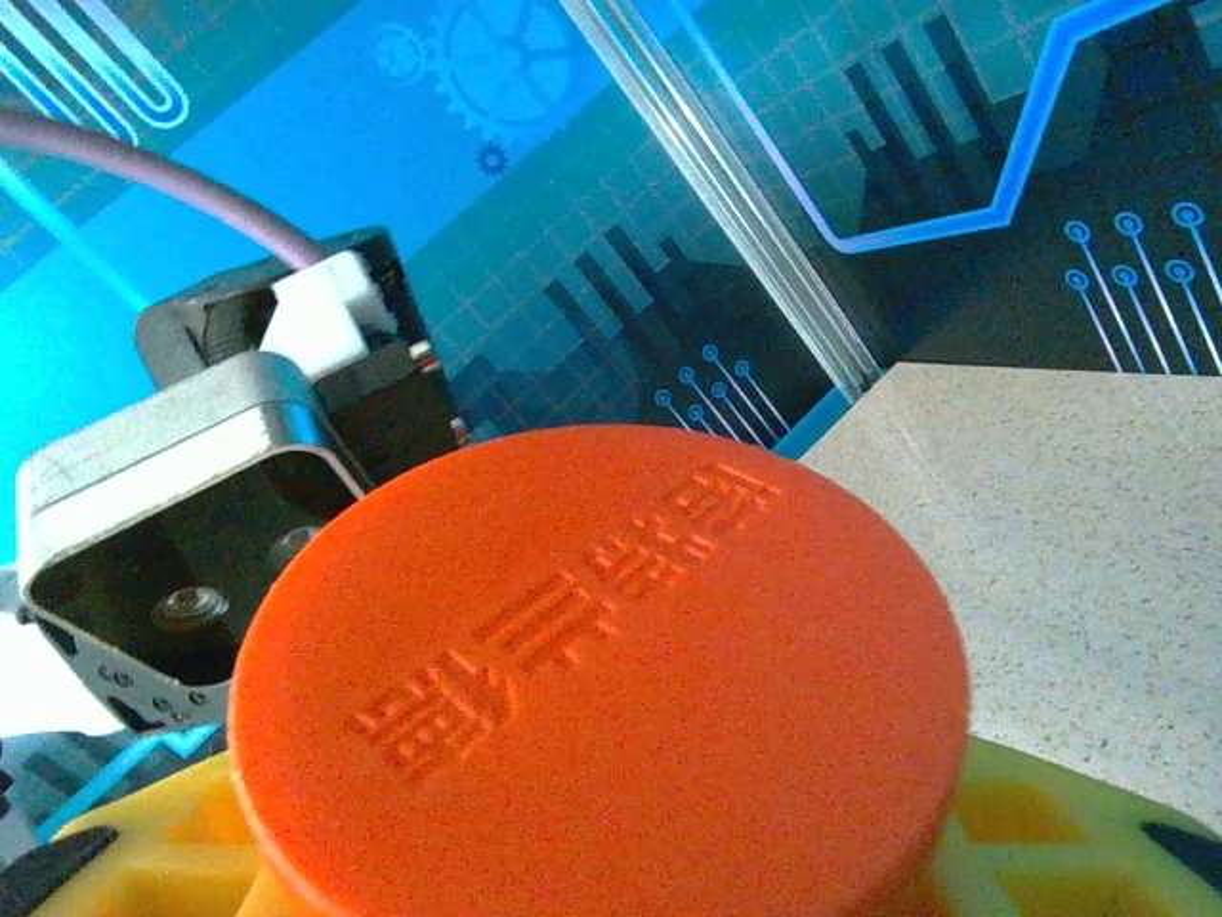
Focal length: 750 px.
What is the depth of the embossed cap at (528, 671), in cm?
5.5
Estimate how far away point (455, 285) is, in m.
0.734
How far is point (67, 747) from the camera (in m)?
0.690
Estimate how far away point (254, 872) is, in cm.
5.7
